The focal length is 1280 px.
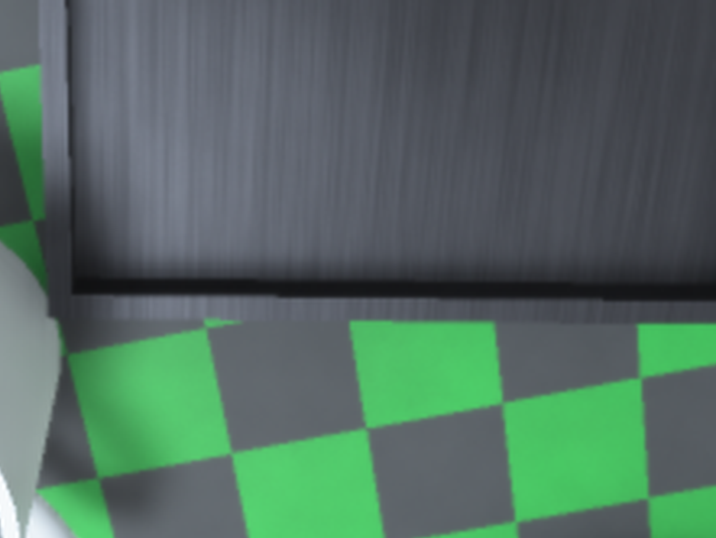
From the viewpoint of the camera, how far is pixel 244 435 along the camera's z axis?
0.32 metres

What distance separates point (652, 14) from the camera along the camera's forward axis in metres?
0.30

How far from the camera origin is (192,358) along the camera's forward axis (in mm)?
310

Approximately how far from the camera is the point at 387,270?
12.09 inches

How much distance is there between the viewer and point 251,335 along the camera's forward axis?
31.1 centimetres
